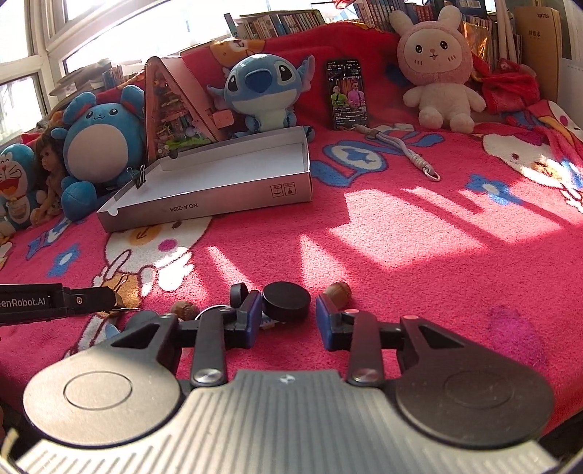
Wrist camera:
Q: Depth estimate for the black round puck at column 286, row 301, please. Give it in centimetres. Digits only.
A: 15.2
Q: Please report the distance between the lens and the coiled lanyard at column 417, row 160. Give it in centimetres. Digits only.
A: 32.3
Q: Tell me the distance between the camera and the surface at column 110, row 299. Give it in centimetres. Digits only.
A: 17.0
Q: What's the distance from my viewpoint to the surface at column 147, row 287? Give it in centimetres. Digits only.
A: 22.3
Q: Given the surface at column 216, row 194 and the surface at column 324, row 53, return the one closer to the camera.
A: surface at column 216, row 194
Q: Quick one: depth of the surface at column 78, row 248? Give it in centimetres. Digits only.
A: 31.7
